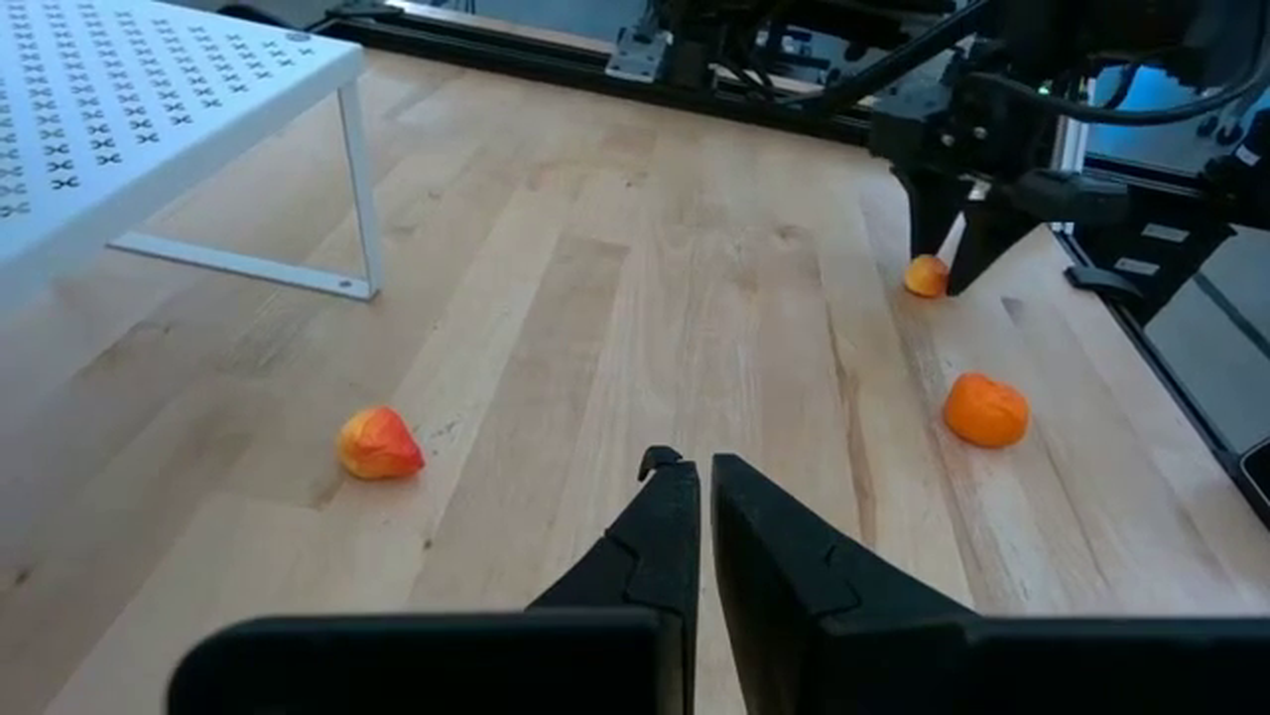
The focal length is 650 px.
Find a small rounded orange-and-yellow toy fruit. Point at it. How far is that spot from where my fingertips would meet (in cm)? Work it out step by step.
Where the fingertips would meet: pixel (699, 476), depth ~ 11.0 cm
Small rounded orange-and-yellow toy fruit: pixel (378, 447), depth ~ 26.7 cm
Forward = object depth - fingertip depth = 26.7 - 11.0 = 15.7 cm
Right of the fingertips ~ -11.9 cm
Down from the fingertips ~ 1.6 cm
Straight-line distance = sqrt(forward**2 + right**2 + down**2) = sqrt(15.7**2 + (-11.9)**2 + 1.6**2) = 19.8 cm
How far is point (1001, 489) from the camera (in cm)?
33.3
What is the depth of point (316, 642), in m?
0.035
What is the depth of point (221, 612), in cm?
22.8
